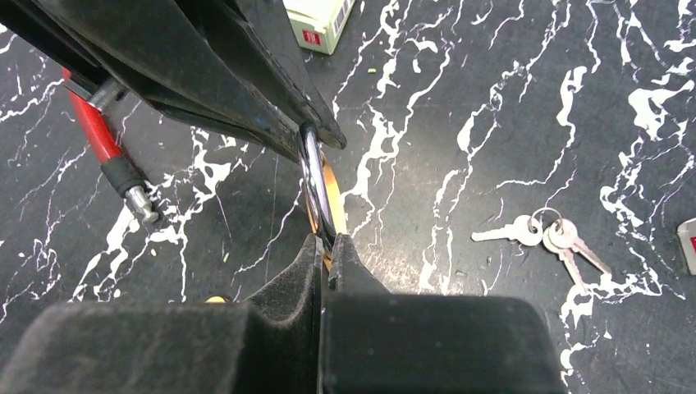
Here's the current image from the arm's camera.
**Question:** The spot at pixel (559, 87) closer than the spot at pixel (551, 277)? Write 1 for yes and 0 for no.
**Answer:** 0

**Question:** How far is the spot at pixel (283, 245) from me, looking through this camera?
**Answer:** The depth is 8.9 in.

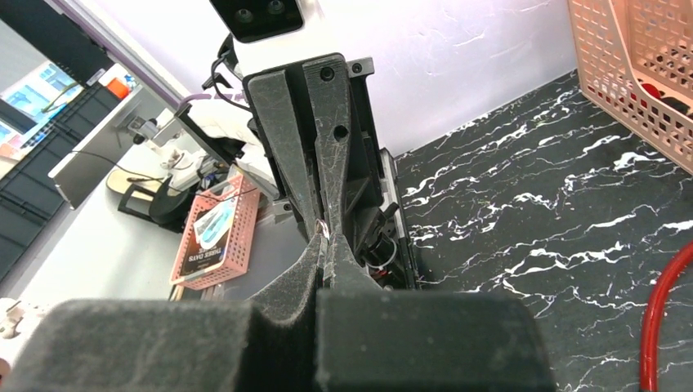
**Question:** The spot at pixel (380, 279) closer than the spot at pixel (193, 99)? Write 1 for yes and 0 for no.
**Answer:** 0

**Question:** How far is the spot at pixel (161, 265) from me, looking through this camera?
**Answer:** The depth is 95.8 in.

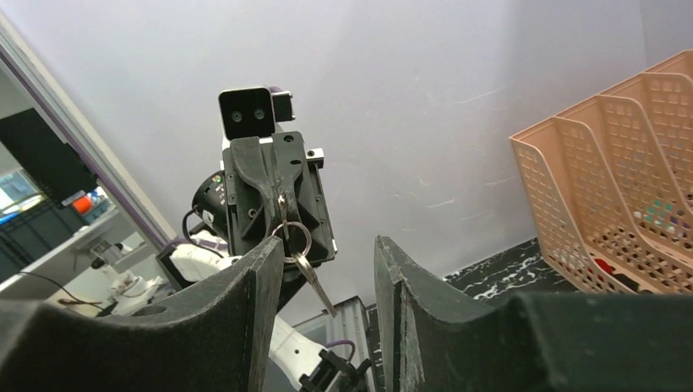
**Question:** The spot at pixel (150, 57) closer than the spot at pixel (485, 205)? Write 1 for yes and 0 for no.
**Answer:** 1

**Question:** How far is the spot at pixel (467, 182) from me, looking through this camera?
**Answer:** The depth is 30.8 in.

